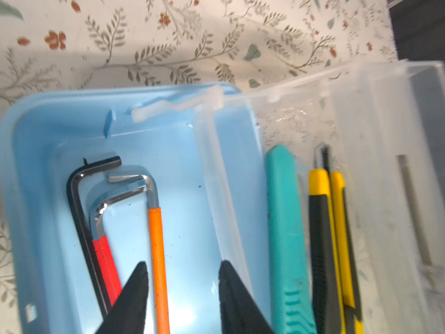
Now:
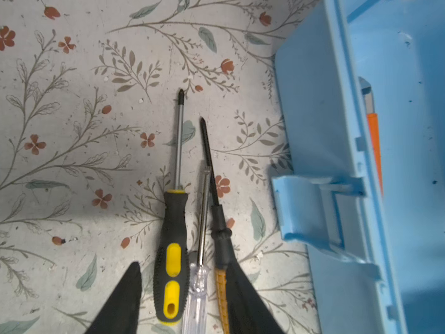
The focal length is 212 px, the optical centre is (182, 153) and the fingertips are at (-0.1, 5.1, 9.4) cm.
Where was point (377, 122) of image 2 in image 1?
[160, 216]
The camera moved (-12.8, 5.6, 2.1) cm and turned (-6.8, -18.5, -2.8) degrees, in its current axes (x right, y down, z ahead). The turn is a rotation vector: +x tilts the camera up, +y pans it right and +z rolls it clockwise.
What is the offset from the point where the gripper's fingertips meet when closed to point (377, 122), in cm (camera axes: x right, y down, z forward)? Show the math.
Same point in image 1: (160, 216)
Lens distortion: small
With the camera's turn undone = (160, 216) rotated by (6.8, 18.5, 2.8) degrees = (227, 191)
Shift in x = 227 − 377 = -150 px
Pixels from centre = 227 − 182 = 45 px
Depth = (focal length × move right − pixels from centre × move ahead) ÷ shift = (212 × (-12.8) − 45 × 2.1) ÷ (-150) = (-2713.6 − 94.5) ÷ (-150) = -2808.1 ÷ (-150) = 18.7 cm
Right of the camera ≈ 17.2 cm
Down from the camera ≈ -2.5 cm
Offset = (right, down, depth) − fingertips = (17.2, -2.5, 18.7) − (-0.1, 5.1, 9.4) = (17.3, -7.6, 9.3) cm
Is that point where the fingertips would close? no
